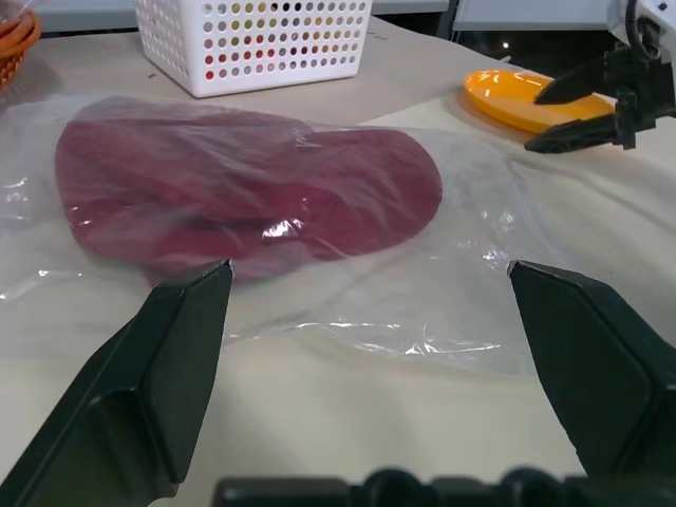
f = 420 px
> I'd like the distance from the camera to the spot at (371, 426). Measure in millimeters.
176
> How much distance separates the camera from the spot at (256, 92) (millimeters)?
450
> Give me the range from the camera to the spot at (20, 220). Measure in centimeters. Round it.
24
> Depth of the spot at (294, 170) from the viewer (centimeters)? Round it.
25
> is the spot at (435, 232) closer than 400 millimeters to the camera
yes
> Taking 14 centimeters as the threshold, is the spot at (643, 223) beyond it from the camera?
yes
